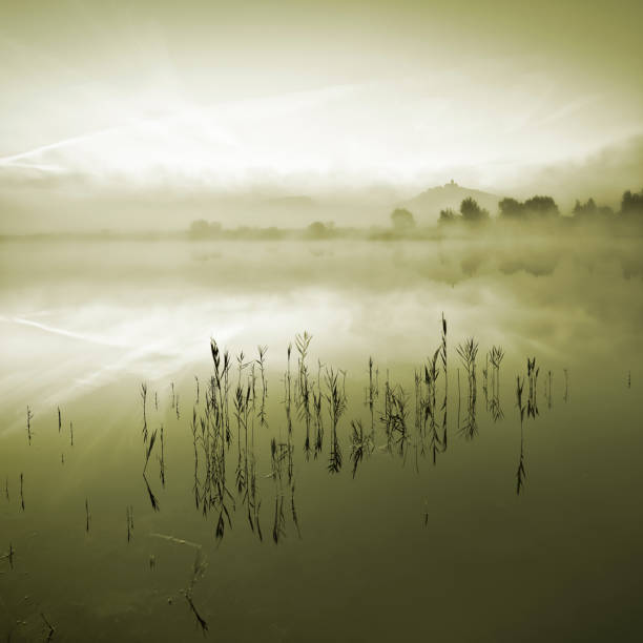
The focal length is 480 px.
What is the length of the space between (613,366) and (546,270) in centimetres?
2837

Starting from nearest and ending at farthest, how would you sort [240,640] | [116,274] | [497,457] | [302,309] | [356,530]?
[240,640] → [356,530] → [497,457] → [302,309] → [116,274]

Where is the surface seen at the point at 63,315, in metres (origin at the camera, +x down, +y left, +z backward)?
(-0.24, 10.59, -19.78)

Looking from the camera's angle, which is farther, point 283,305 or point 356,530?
point 283,305

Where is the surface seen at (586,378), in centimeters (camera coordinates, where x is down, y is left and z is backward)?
(116, -537, -974)

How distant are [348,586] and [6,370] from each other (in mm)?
10490

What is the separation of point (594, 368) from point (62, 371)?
11978mm

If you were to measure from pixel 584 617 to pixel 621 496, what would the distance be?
2.08 meters

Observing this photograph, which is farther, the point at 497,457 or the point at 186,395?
the point at 186,395

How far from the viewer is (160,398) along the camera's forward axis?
358 inches

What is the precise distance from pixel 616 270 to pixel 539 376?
94.8ft

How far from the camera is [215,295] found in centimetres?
2639

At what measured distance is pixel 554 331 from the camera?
14.9 meters

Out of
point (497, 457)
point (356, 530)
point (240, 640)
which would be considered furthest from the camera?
point (497, 457)

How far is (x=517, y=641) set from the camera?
3.60m

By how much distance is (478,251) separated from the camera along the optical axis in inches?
2648

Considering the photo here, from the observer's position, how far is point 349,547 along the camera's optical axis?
4.67 metres

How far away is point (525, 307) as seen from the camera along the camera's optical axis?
65.6 feet

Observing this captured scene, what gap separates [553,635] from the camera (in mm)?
3652

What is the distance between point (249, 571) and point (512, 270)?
36798 millimetres

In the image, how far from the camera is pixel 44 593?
160 inches

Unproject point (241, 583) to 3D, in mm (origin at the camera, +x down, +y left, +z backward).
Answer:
(2296, 704, -4219)
